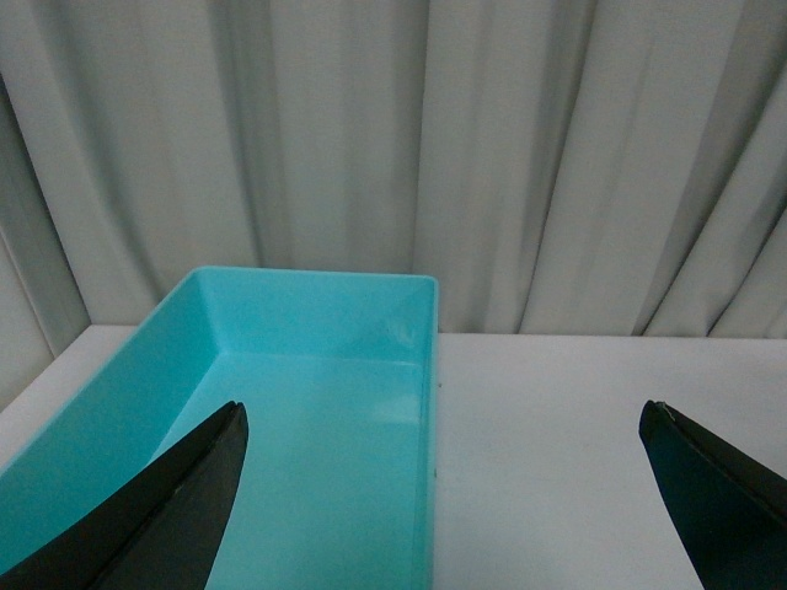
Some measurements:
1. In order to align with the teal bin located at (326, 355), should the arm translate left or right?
left
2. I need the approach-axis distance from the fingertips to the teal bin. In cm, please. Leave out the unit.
34.5
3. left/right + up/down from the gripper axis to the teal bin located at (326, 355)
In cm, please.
left: 7.9, down: 24.0
